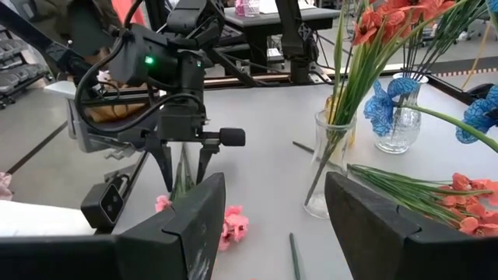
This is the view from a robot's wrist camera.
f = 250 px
If you counted objects on each side of the photo's vertical midline, which side's count, right or left, would include the blue flower at pixel x=379, y=106?
[A] right
[B] left
A
Suppose the picture is mirrored left-to-right. Is the green stem at pixel x=478, y=134 then to the left or right of the blue flower at pixel x=379, y=106?
[A] left
[B] right
A
If I poke the green stem at pixel x=478, y=134 on its left side, will it slide toward the centre of the photo?
[A] yes
[B] no
B
